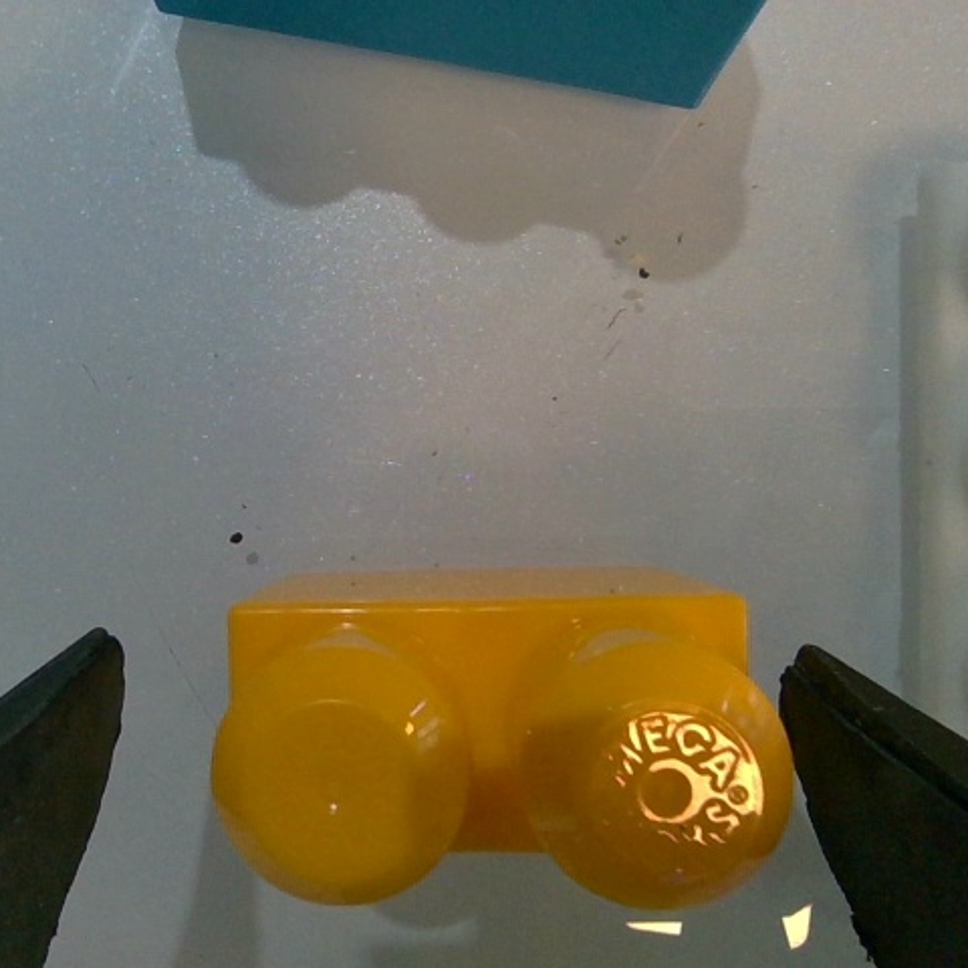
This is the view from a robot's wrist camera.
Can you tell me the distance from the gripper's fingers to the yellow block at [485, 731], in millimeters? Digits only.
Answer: 13
